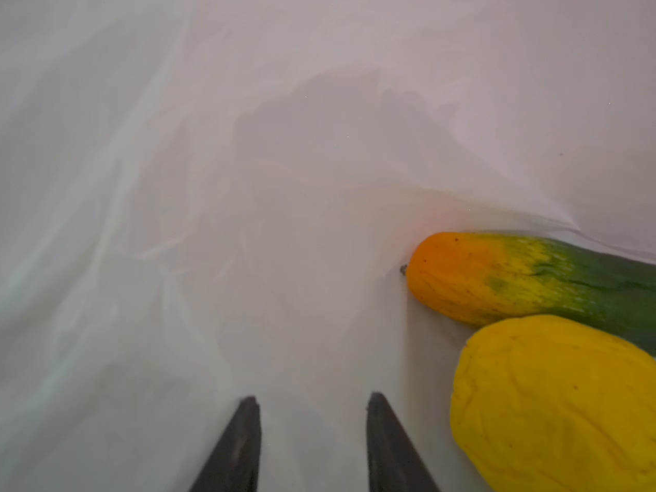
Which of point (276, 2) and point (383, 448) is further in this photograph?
point (276, 2)

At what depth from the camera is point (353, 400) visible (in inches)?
7.23

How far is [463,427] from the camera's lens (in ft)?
0.45

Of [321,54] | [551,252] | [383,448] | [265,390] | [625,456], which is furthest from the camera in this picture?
[321,54]

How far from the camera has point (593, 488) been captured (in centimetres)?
11.3

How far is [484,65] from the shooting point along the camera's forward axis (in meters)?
0.30

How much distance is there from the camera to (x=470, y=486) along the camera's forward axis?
0.16 meters

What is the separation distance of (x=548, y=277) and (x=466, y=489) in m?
0.09

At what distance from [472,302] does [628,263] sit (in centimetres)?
6.7

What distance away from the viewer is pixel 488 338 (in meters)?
0.14

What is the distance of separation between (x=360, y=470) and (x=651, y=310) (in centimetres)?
13.7

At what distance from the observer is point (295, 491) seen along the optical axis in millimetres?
163

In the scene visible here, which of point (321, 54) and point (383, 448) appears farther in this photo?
point (321, 54)

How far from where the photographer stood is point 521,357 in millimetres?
130

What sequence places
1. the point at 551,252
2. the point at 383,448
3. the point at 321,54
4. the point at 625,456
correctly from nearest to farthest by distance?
the point at 383,448 → the point at 625,456 → the point at 551,252 → the point at 321,54

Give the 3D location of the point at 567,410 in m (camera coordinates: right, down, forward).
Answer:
(0.075, 0.048, 0.119)

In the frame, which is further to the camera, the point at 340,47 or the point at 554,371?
the point at 340,47

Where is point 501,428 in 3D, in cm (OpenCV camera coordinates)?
(5.8, 5.7, 12.7)

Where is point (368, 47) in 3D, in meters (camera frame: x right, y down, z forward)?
(0.036, -0.165, 0.300)

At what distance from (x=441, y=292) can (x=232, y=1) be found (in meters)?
0.29

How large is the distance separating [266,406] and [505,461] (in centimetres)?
11.0

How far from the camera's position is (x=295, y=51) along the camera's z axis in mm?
295

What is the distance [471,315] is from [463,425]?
0.05 meters
